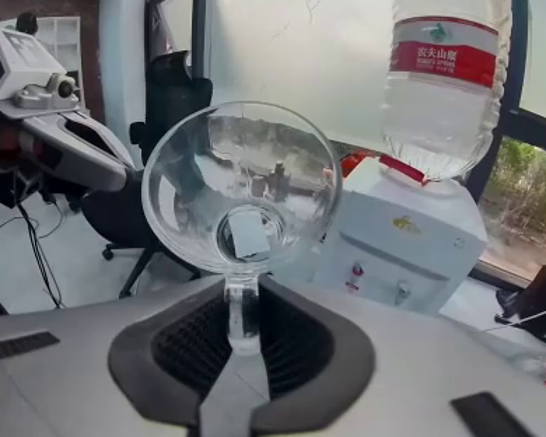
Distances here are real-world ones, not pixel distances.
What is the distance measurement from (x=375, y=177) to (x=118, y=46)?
2572 millimetres

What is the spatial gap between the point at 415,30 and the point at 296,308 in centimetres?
45.0

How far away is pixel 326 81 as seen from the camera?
0.896m

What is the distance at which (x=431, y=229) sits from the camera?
34.3 cm

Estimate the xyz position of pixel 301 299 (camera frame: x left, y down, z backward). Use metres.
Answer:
(-0.012, 0.035, -0.092)

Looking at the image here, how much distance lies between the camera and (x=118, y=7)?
1110 mm

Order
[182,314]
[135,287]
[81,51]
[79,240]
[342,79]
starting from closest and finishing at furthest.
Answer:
1. [182,314]
2. [342,79]
3. [135,287]
4. [79,240]
5. [81,51]

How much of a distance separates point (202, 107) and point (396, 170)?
88.2cm

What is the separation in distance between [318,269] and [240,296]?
0.491 m

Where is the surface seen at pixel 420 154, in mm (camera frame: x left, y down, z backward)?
(-283, -107, -349)

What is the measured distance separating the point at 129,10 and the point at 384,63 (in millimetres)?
2394

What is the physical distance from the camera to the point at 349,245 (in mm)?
479

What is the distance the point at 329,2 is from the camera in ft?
2.206

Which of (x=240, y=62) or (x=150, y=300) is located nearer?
(x=150, y=300)

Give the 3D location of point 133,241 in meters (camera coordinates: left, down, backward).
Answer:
(0.589, 0.122, -0.811)

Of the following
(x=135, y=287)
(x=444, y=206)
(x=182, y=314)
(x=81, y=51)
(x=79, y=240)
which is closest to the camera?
(x=182, y=314)

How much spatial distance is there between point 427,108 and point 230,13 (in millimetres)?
1420

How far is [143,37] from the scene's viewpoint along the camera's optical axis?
143.3 centimetres

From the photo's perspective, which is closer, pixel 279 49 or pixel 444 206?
pixel 444 206

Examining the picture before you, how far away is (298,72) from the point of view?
945 mm

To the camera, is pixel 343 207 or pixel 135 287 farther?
pixel 135 287

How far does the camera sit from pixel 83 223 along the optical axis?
1366 millimetres

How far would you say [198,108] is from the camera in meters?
0.888
